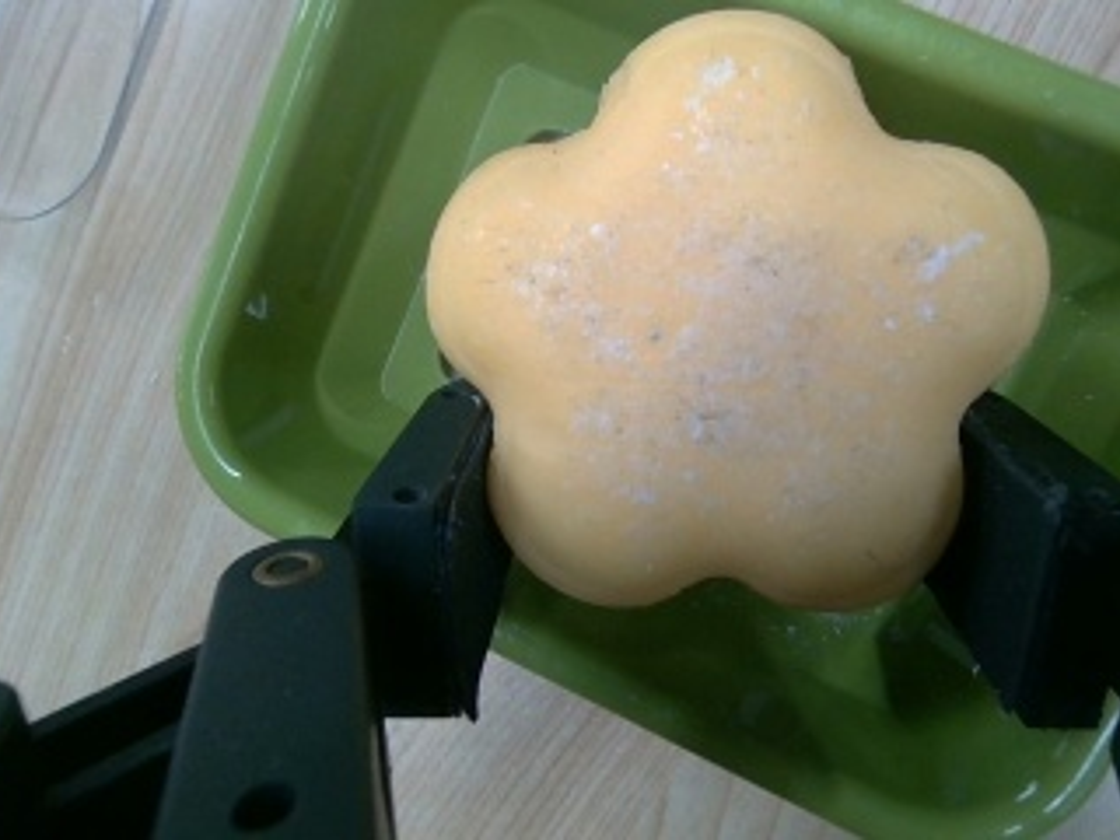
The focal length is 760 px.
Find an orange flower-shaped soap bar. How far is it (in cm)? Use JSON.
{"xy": [740, 274], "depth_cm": 6.2}
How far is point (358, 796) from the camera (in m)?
0.044
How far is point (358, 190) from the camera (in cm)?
10.6
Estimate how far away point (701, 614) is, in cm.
10.5
